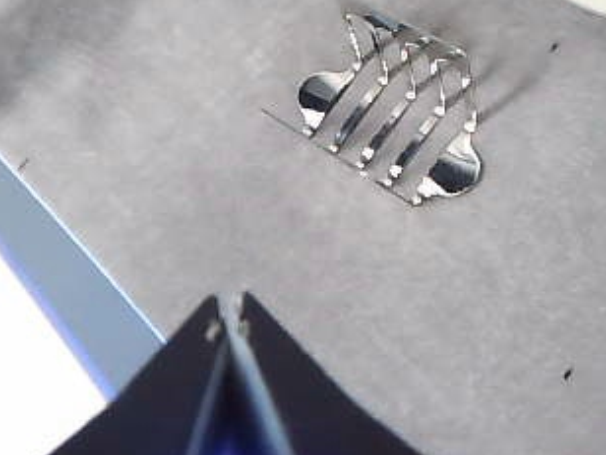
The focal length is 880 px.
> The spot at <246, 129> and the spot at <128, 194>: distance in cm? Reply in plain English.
About 8.2 cm.
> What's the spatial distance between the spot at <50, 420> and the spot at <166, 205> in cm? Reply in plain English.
Just about 13.5 cm.
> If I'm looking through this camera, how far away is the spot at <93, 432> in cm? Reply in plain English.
The camera is 9.0 cm from the spot at <93, 432>.
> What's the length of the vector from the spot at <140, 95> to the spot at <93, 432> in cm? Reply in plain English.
The distance is about 46.8 cm.
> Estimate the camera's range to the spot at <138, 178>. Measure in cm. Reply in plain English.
Its depth is about 52.1 cm.
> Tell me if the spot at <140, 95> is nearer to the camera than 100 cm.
Yes.
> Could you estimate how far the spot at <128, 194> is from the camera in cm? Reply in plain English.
Looks like 52.1 cm.
